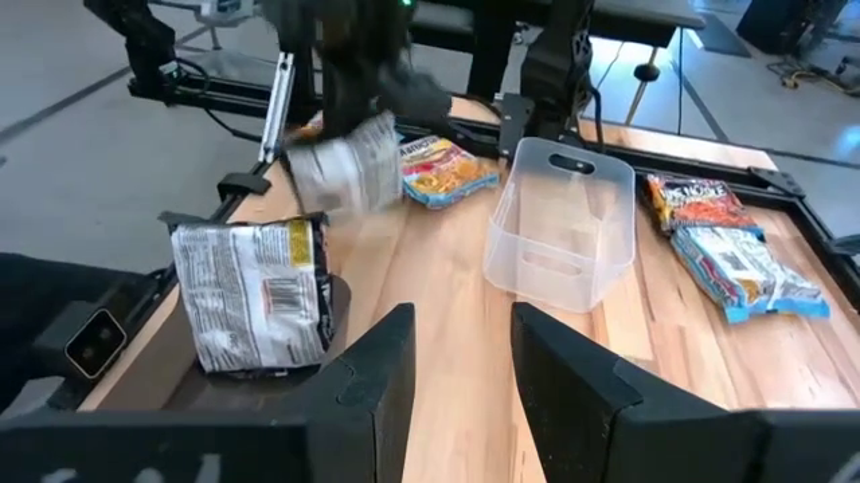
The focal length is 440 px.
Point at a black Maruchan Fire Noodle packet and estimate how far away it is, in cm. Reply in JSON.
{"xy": [251, 267], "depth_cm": 30.9}
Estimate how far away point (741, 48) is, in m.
3.93
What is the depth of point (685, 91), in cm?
311.9
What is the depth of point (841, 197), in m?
2.27
